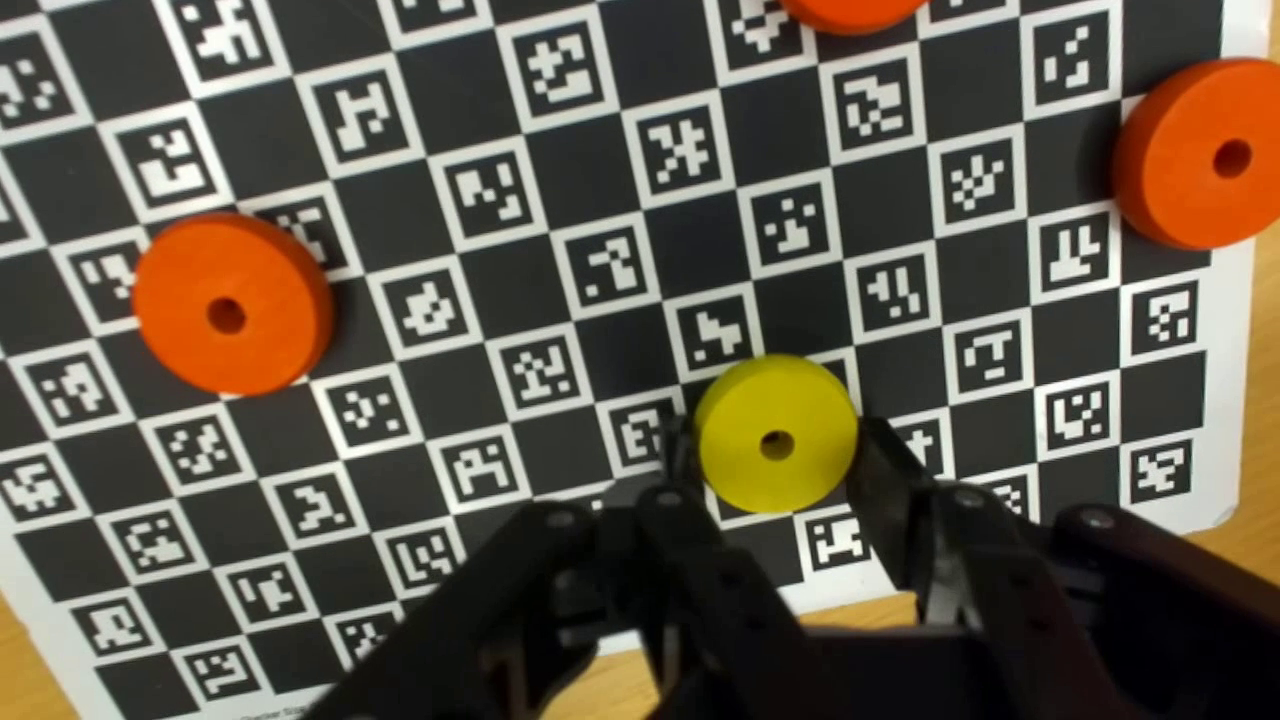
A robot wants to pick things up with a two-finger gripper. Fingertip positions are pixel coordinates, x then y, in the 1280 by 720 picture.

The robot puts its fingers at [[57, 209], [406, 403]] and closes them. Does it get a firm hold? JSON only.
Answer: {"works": true}

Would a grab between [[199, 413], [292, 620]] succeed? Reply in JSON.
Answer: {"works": false, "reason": "misses"}

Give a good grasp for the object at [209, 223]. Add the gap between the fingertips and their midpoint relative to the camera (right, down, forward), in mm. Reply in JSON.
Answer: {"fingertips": [[149, 169], [331, 416]], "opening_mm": 60, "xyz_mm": [-82, -13, 153]}

